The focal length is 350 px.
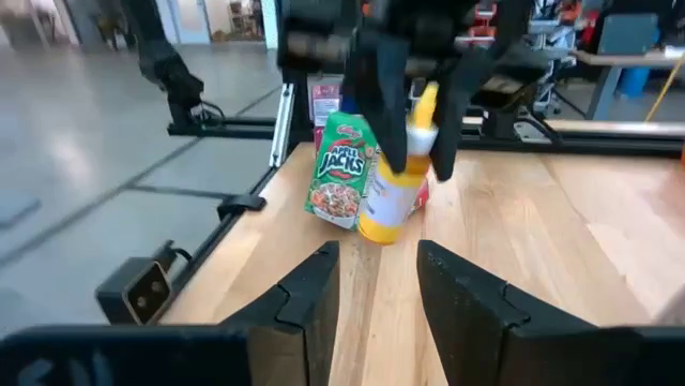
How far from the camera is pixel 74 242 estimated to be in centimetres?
177.7

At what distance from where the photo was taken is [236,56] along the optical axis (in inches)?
199.09

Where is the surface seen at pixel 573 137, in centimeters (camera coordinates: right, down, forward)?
(40.0, -10.0, 60.0)

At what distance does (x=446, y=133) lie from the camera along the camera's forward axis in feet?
0.70

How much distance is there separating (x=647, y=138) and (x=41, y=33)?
7.05 meters

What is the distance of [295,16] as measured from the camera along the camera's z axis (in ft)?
0.66

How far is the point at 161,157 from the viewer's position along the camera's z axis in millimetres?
2749

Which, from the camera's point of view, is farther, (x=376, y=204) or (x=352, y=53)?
(x=376, y=204)

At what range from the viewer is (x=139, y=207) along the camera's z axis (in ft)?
6.80

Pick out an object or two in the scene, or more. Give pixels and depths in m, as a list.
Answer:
- yellow mustard bottle (398,176): 0.221 m

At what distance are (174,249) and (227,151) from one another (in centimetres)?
262.7

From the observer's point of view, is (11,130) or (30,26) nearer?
(11,130)

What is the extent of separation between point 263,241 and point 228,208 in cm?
9.1

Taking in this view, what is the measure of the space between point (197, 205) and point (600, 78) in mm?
2586

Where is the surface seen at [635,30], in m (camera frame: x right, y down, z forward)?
(1.454, -0.821, 1.715)

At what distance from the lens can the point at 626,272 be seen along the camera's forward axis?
339 millimetres

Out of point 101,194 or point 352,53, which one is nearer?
point 352,53

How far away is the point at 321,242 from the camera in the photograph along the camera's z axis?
394mm
